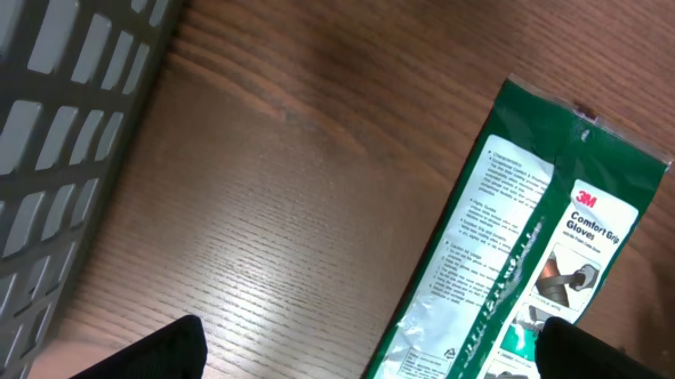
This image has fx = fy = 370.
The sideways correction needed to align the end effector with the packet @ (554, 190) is 12.8 centimeters to the right.
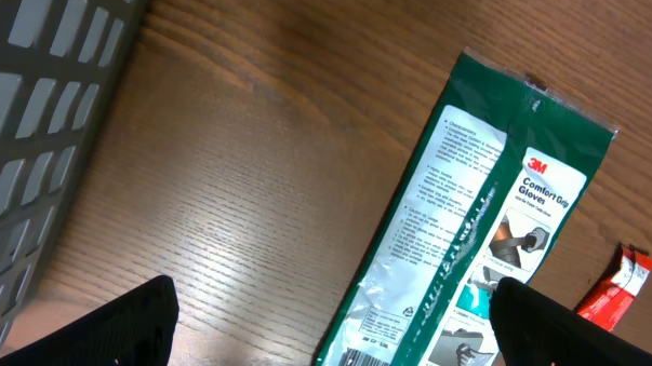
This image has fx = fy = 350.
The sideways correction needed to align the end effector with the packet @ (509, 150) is 13.0 centimeters to the right.
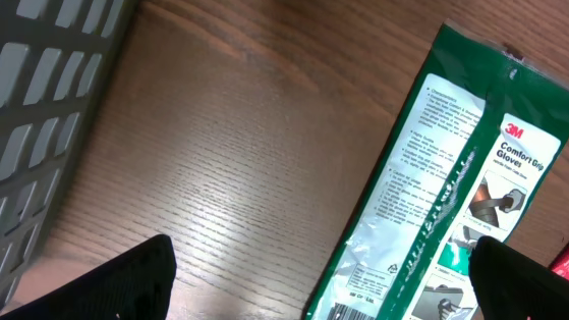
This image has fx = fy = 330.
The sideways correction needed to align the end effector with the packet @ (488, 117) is 13.0 centimeters to the right.
